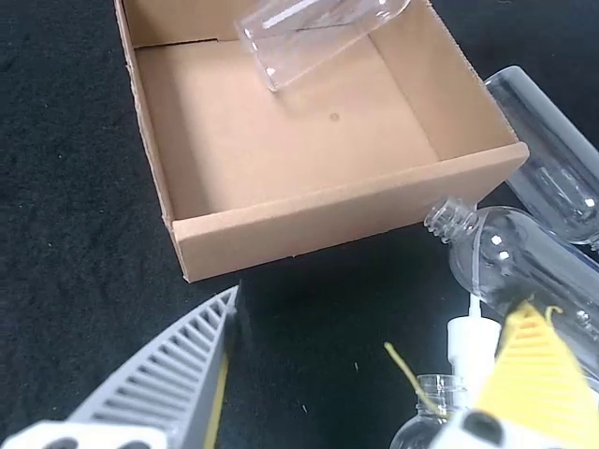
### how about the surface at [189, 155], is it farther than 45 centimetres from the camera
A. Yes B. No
B

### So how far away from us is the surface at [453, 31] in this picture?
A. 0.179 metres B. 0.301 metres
B

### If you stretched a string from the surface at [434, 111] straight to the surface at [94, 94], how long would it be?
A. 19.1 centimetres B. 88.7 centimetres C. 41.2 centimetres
A

